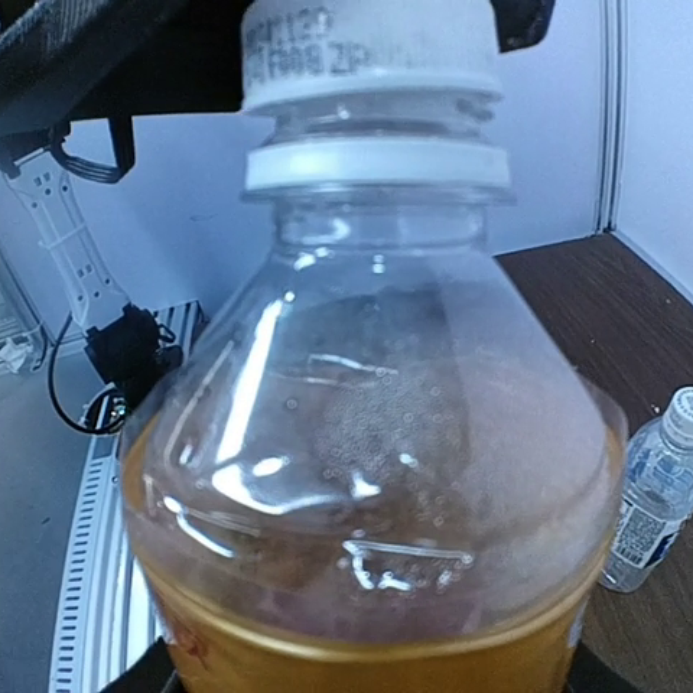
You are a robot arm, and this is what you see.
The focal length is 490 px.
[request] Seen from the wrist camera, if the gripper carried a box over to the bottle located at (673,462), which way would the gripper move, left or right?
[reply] Right.
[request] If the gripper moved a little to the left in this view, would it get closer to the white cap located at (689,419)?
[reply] No.
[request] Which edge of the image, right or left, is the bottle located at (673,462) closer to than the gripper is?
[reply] Right.
